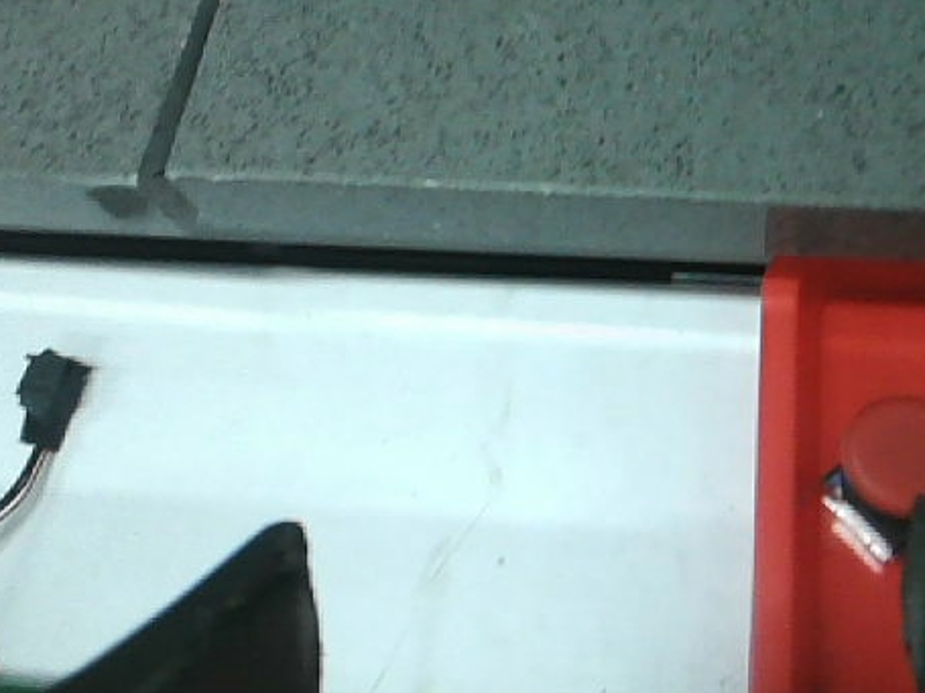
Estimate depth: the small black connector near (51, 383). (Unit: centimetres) 41.7 cm
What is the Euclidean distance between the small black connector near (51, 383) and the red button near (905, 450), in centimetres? 33.8 cm
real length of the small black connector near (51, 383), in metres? 0.037 m
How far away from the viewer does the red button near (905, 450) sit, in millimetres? 299 mm
